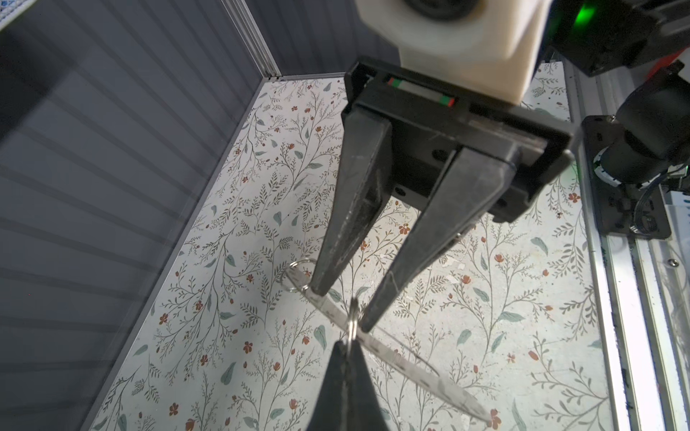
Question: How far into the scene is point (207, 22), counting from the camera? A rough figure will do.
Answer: 0.56 m.

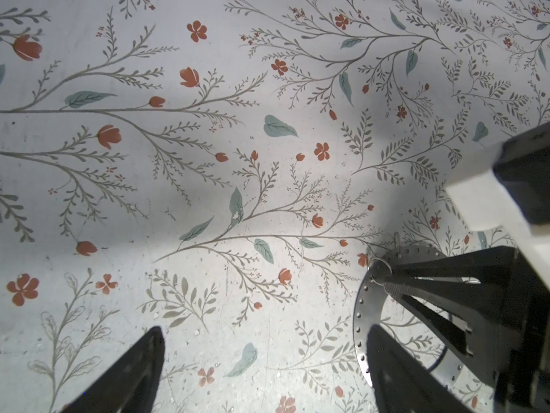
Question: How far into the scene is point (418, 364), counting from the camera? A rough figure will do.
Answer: 0.07 m.

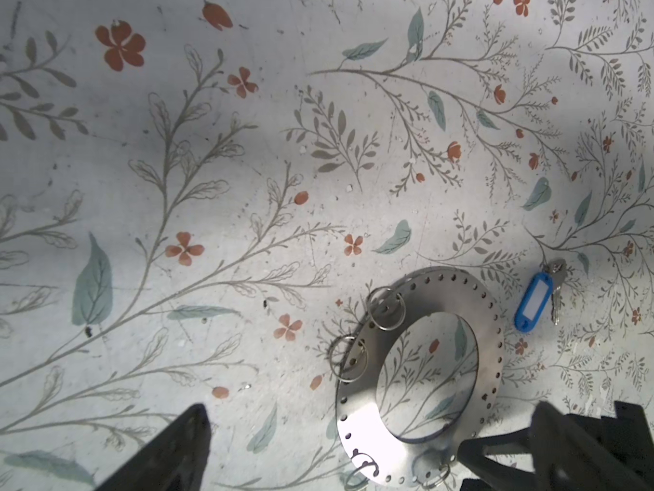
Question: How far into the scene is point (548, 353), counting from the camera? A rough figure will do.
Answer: 0.26 m.

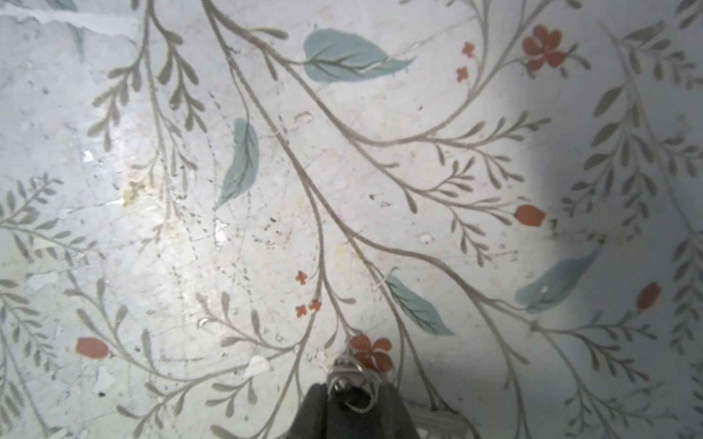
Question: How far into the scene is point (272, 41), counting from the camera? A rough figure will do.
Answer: 0.09 m.

